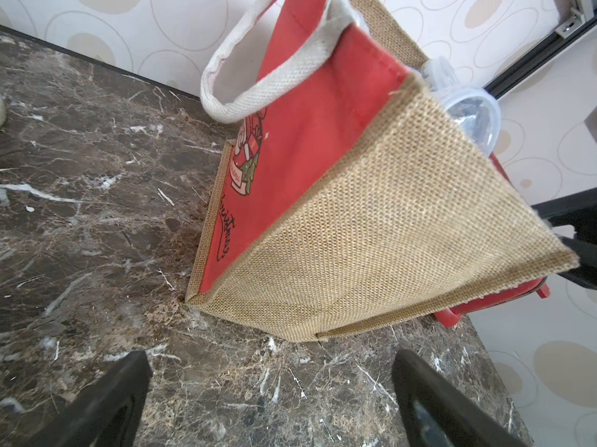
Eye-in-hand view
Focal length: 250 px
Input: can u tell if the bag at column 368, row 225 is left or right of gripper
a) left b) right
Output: b
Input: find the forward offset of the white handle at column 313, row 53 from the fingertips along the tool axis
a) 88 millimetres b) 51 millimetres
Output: a
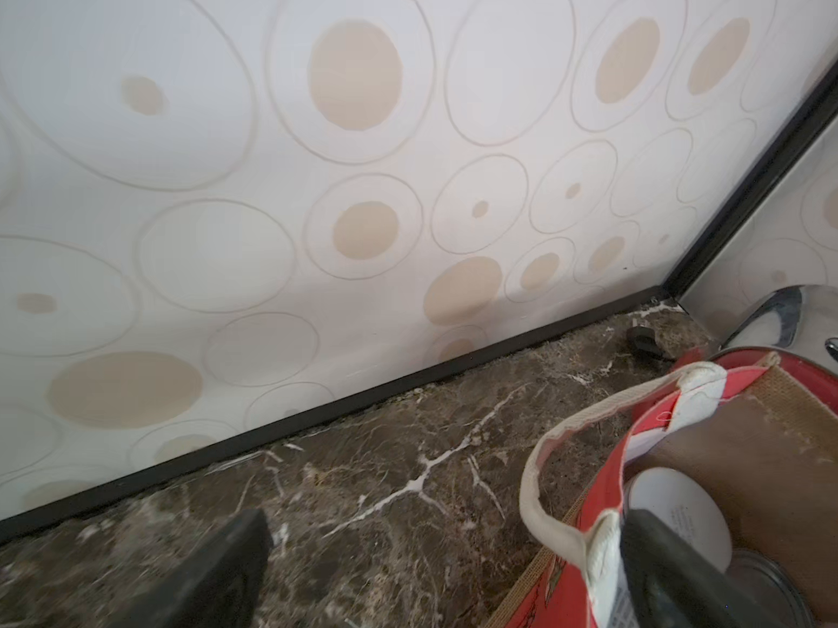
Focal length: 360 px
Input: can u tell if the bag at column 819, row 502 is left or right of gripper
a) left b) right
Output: b
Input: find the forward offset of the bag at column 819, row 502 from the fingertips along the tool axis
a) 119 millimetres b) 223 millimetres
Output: a
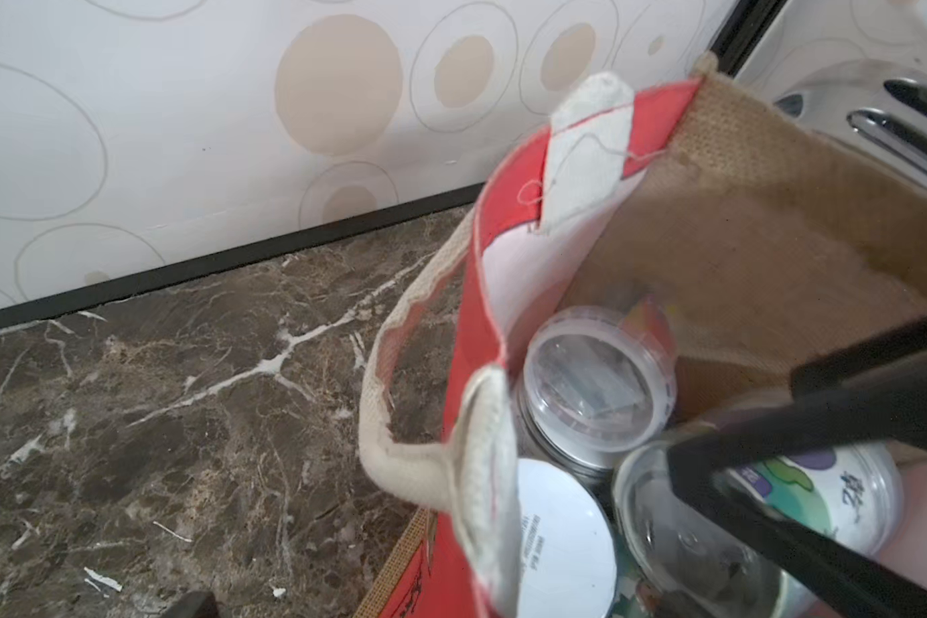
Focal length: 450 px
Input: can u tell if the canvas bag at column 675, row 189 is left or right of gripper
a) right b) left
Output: a
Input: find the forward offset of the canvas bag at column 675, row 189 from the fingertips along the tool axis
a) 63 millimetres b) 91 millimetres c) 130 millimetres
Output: c
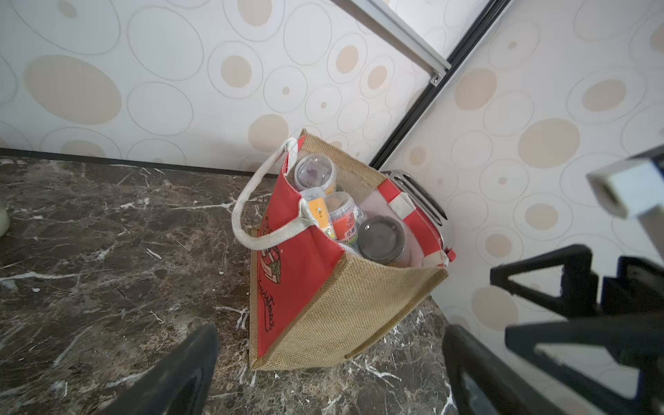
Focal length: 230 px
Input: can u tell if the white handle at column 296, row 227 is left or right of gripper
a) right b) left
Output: b
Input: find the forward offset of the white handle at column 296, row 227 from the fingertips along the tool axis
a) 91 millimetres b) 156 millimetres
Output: b
